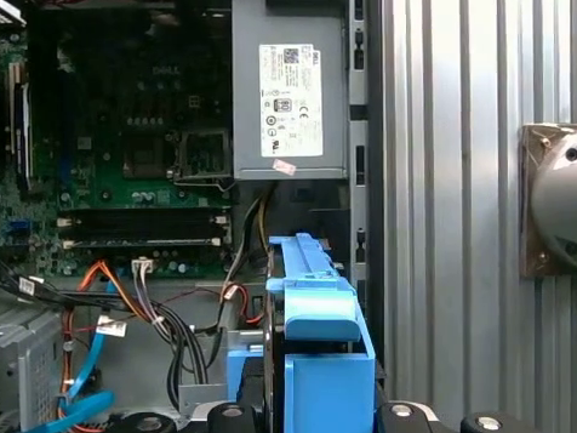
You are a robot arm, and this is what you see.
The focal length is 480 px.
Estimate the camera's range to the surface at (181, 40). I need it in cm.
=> 41.8cm
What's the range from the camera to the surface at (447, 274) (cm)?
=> 51.5cm
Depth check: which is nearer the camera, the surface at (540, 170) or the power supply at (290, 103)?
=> the power supply at (290, 103)
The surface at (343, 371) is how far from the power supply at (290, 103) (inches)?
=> 9.7in
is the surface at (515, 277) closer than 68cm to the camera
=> yep
